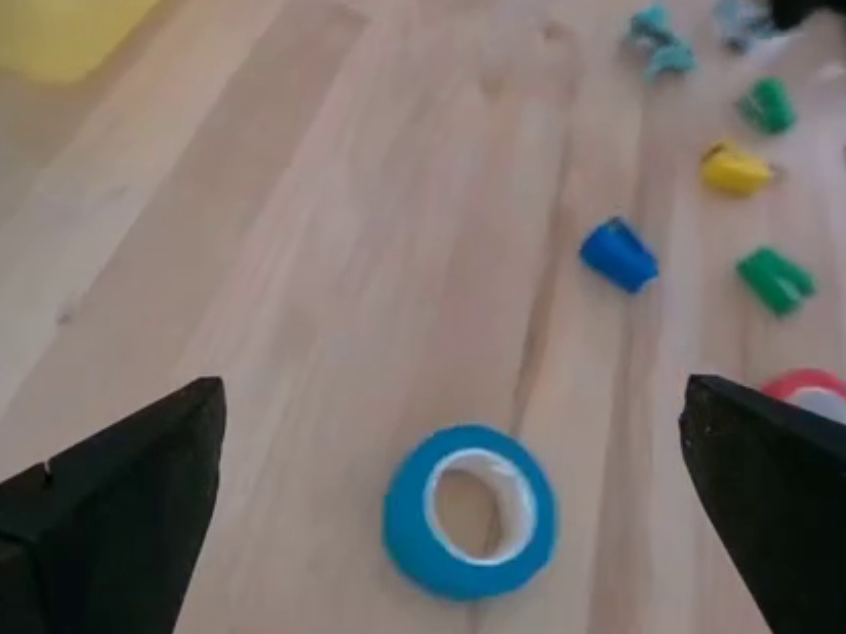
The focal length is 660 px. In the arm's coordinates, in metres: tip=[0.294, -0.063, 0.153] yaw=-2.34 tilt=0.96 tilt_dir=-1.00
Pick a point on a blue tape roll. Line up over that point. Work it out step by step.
Blue tape roll: pixel (473, 448)
Going straight down, the gripper lands at: (277, 563)
Gap right in the image ≈ 0.067 m
Gap up in the image ≈ 0.040 m
Image right, in the arm's axes = (cos(yaw), sin(yaw)) = (cos(-2.34), sin(-2.34)) = (-0.696, -0.718)
Image up, in the arm's axes = (-sin(yaw), cos(yaw)) = (0.718, -0.696)
Move = gap right · image right + gap up · image up = 0.067 · (-0.696, -0.718) + 0.040 · (0.718, -0.696) = (-0.018, -0.076) m
Goal = tip + move = (0.294, -0.063) + (-0.018, -0.076) = (0.276, -0.139) m
Length of the move = √((-0.018)² + (-0.076)²) = 0.078 m
Already lined up (within 0.02 m)? 0.078 ≥ 0.02, so no
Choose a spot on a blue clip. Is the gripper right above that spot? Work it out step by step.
Blue clip: pixel (614, 252)
Going straight down, the gripper lands at: (277, 563)
Gap right in the image ≈ 0.156 m
Gap up in the image ≈ 0.154 m
Image right, in the arm's axes = (cos(yaw), sin(yaw)) = (cos(-2.34), sin(-2.34)) = (-0.696, -0.718)
Image up, in the arm's axes = (-sin(yaw), cos(yaw)) = (0.718, -0.696)
Move = gap right · image right + gap up · image up = 0.156 · (-0.696, -0.718) + 0.154 · (0.718, -0.696) = (0.002, -0.219) m
Goal = tip + move = (0.294, -0.063) + (0.002, -0.219) = (0.296, -0.282) m
Length of the move = √(0.002² + (-0.219)²) = 0.219 m
Lined up (within 0.02 m)? 0.219 ≥ 0.02, so no
